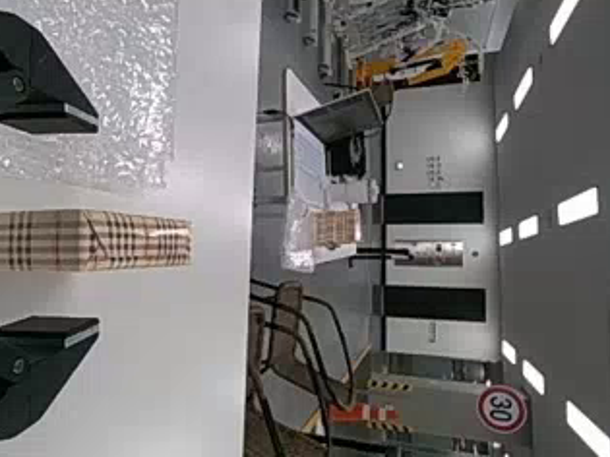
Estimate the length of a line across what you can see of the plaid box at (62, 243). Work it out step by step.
Actual size ≈ 2.9 cm
Edge pixels: (62, 210), (62, 270)
Size in pixels = 270 - 210 = 60 px
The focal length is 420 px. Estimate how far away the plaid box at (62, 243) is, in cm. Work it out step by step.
Depth = focal length × actual size / size in pixels = 420 × 2.9 / 60 = 20.3 cm
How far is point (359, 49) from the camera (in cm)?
547.0
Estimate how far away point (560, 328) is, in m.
5.344
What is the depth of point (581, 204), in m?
4.564
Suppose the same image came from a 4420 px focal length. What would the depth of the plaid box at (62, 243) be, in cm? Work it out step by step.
Depth = focal length × actual size / size in pixels = 4420 × 2.9 / 60 = 213.6 cm
